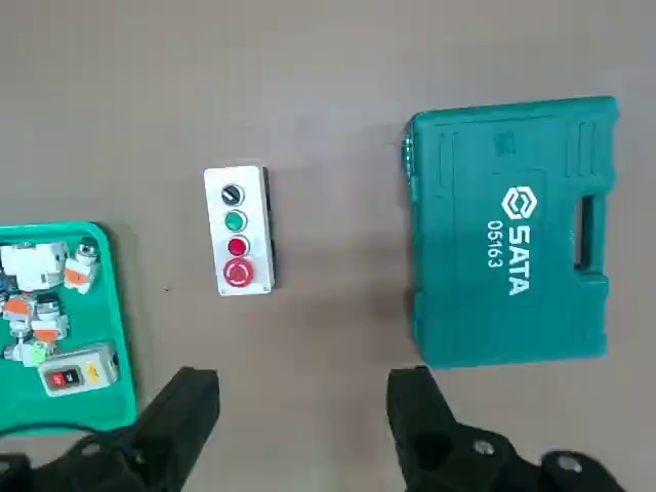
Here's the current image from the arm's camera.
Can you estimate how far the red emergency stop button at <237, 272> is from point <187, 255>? about 13.2 cm
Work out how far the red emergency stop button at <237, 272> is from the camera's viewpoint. about 50.9 cm
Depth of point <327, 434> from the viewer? about 65.0 cm
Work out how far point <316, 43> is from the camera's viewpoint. about 53.5 cm
